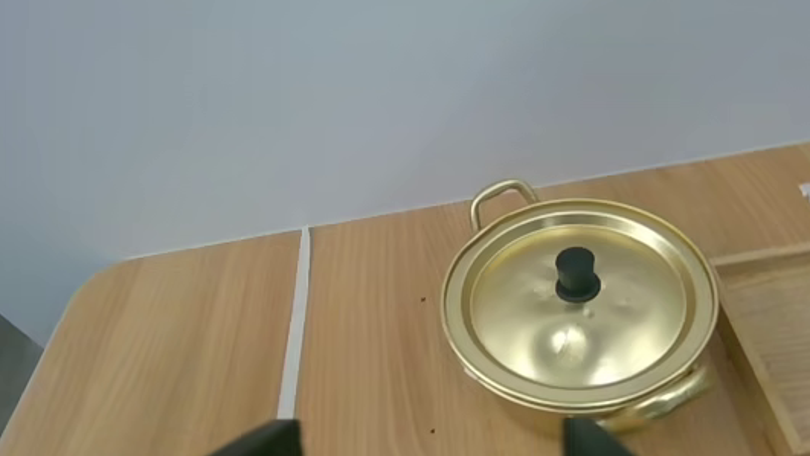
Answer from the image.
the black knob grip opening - 2.4 centimetres.
